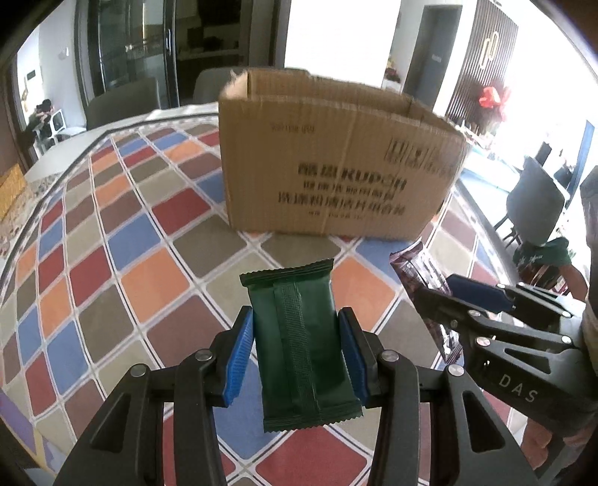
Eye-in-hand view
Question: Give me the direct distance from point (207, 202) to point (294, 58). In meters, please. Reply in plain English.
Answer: The real-world distance between point (207, 202) and point (294, 58) is approximately 1.227 meters.

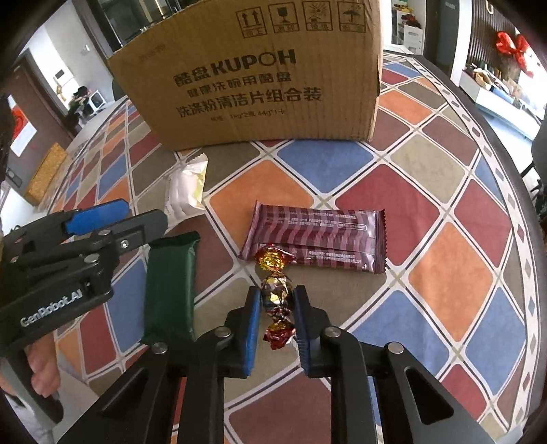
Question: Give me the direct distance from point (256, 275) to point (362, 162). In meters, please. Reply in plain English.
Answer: The real-world distance between point (256, 275) and point (362, 162) is approximately 0.128 meters.

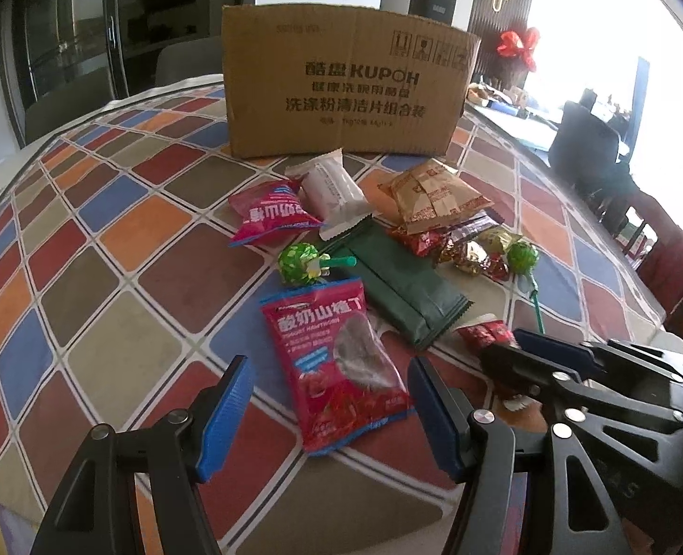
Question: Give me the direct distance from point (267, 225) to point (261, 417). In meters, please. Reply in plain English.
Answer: The real-world distance between point (267, 225) and point (261, 417) is approximately 0.104 meters.

